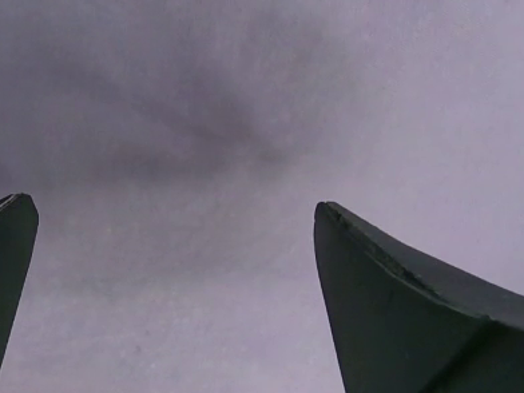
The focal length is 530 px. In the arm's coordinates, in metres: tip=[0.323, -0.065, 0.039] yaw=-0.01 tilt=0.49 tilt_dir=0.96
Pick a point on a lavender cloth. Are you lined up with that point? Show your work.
Lavender cloth: pixel (187, 34)
Where the gripper would land: (152, 166)
Offset right in the picture ≈ 0.012 m
Offset up in the picture ≈ 0.043 m
Picture right, in the arm's axes = (cos(yaw), sin(yaw)) = (cos(-0.01), sin(-0.01)) = (1.000, -0.010)
Picture up, in the arm's axes = (-sin(yaw), cos(yaw)) = (0.010, 1.000)
Move = offset right · picture right + offset up · picture up = 0.012 · (1.000, -0.010) + 0.043 · (0.010, 1.000) = (0.012, 0.043) m
Target = tip + move = (0.323, -0.065) + (0.012, 0.043) = (0.335, -0.022) m
Distance to move = √(0.012² + 0.043²) = 0.045 m
Lined up (within 0.02 m)? 0.045 ≥ 0.02, so no
